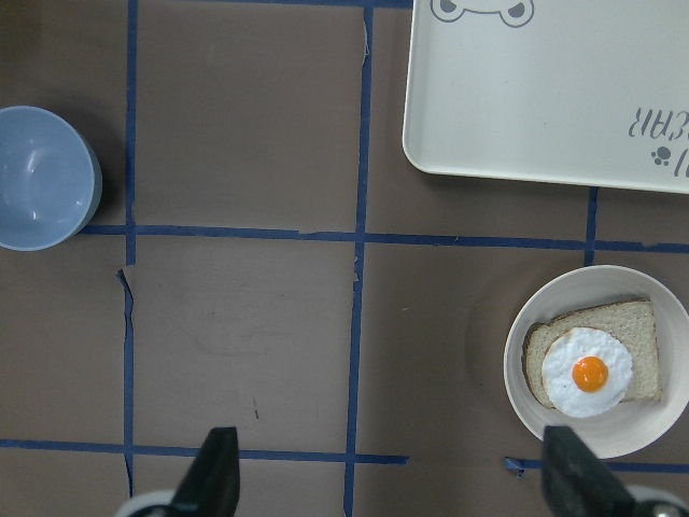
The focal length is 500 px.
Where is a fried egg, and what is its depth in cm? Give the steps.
Pixel: (587, 372)
Endpoints: (565, 414), (606, 333)
Apparent span = sqrt((606 - 565)^2 + (414 - 333)^2) = 91 px
True span: about 9.1 cm
Depth = focal length * true span / apparent span = 500 * 9.1 / 91 = 50.0 cm
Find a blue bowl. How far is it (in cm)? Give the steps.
Pixel: (51, 182)
Endpoints: (51, 113), (51, 246)
Apparent span = 246 - 113 = 133 px
True span: about 12.6 cm
Depth = focal length * true span / apparent span = 500 * 12.6 / 133 = 47.4 cm
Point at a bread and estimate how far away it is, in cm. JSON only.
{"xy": [628, 322], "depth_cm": 50.6}
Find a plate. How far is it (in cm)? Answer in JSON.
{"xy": [620, 431], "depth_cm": 52.0}
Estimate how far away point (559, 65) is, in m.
0.51
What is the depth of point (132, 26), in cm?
50.7
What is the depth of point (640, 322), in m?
0.51
